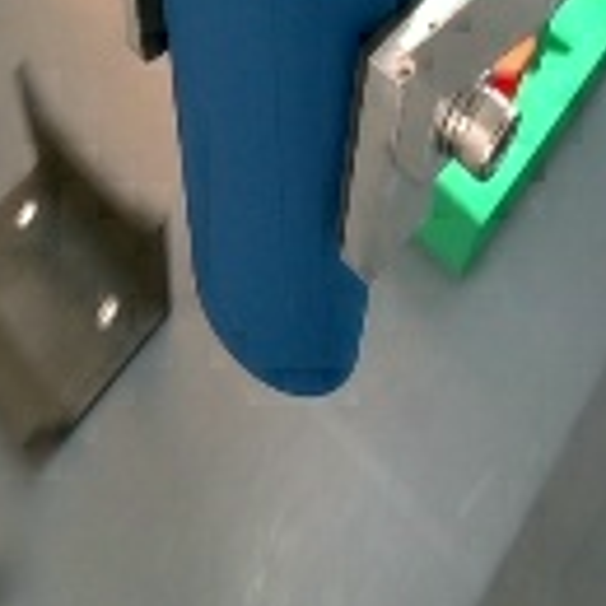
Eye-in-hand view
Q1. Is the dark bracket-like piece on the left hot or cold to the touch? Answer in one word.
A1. Unknown

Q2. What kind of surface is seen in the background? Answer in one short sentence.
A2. It is a plain, smooth-looking grey surface.

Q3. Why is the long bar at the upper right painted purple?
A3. It's green, not purple.

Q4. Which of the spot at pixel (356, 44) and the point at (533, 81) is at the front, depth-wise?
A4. The spot at pixel (356, 44)

